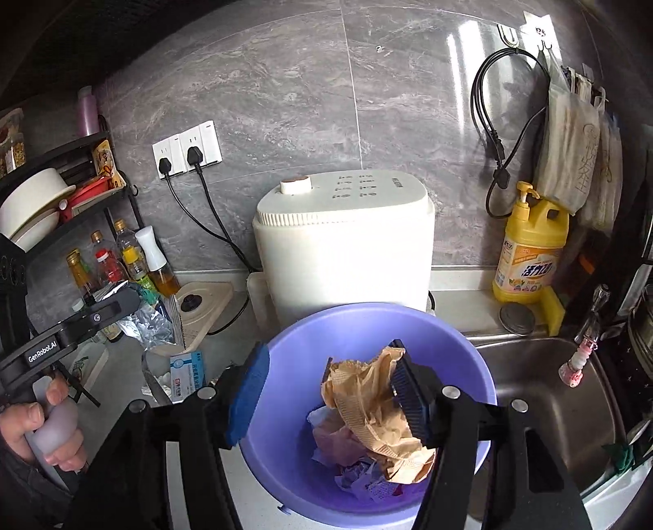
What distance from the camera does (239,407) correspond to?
74 millimetres

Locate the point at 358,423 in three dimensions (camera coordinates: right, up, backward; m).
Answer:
(0.017, -0.074, -0.114)

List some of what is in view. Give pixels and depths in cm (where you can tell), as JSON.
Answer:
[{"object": "foil bag", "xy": [143, 324], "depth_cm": 14.3}, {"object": "white appliance", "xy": [343, 245], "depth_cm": 22.0}, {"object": "steel sink", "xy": [551, 391]}, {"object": "yellow detergent bottle", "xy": [531, 253], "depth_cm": 33.4}, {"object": "small box", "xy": [188, 373], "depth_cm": 35.2}]

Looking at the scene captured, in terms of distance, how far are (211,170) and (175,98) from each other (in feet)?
0.623

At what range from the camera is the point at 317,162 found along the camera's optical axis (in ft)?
1.310

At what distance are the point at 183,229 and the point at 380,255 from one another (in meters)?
0.497

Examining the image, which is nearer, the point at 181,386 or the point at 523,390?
the point at 181,386

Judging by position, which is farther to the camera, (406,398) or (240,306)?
(240,306)

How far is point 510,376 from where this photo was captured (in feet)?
1.292

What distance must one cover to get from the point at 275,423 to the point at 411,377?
0.530ft

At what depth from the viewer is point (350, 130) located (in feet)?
1.176

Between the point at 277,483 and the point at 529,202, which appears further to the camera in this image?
the point at 529,202

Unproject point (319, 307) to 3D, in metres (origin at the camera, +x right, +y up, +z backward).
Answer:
(-0.007, -0.028, -0.259)

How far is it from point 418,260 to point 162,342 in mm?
239

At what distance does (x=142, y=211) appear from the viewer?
503 millimetres

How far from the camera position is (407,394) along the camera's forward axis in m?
0.086

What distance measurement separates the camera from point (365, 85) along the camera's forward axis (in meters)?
0.309

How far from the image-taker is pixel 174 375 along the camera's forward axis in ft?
1.124
